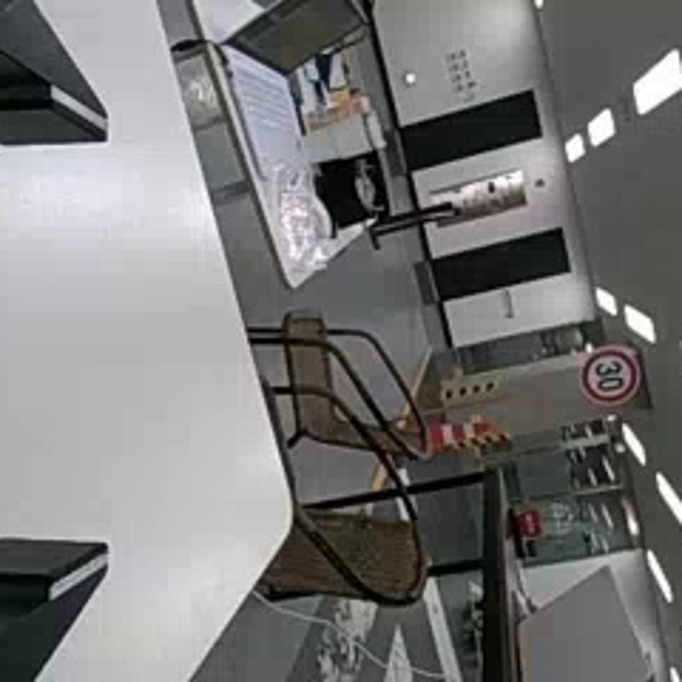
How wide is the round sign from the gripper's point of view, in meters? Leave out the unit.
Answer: 0.44
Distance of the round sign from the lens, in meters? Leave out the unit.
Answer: 4.77
